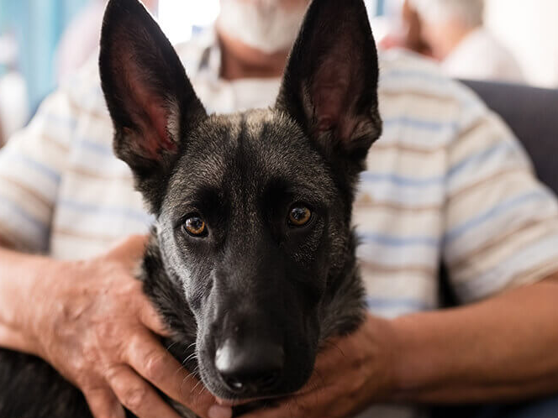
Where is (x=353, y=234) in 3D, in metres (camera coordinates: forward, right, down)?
(1.29, 0.15, 0.05)

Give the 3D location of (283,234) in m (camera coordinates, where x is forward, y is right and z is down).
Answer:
(1.08, 0.01, 0.04)

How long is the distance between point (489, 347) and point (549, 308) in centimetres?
16

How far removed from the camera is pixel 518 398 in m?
1.40

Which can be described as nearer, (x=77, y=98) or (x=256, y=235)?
(x=256, y=235)

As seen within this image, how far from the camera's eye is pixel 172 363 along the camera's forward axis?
118 cm

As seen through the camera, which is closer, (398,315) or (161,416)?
(161,416)

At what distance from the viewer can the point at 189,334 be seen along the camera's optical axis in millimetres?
1206

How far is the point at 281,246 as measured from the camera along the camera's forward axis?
1.06 meters

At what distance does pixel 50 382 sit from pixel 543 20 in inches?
274

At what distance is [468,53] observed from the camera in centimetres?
398

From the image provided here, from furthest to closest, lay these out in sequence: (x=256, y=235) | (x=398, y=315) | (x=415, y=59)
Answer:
(x=415, y=59) > (x=398, y=315) > (x=256, y=235)

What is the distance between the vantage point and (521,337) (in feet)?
4.52

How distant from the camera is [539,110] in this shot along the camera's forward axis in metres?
1.83

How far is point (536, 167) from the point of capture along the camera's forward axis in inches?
69.9

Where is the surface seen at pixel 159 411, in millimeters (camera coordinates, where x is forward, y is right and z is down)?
(1168, -207, 352)

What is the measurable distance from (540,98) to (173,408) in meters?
1.33

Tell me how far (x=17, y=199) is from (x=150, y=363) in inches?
28.1

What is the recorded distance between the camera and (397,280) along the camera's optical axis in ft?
5.12

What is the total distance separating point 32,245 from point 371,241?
2.80 ft

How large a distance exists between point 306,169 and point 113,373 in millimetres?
504

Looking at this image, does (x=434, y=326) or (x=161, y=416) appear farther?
(x=434, y=326)

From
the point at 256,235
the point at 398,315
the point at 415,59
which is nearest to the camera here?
the point at 256,235
